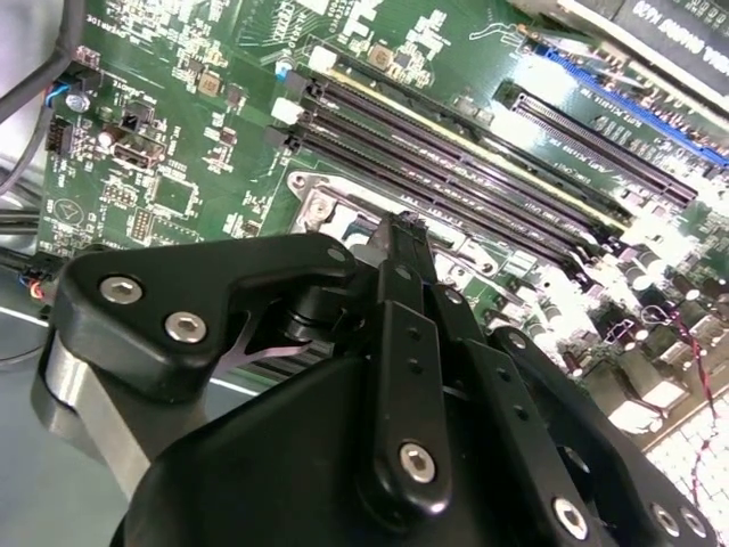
Give the 3D distance separating point 218,25 and point 707,277.
Approximately 0.240 m
Give the 3D distance separating point 597,321 and point 412,154.
Approximately 0.132 m
Give the 3D distance separating point 705,158 and point 669,152.
Approximately 0.013 m
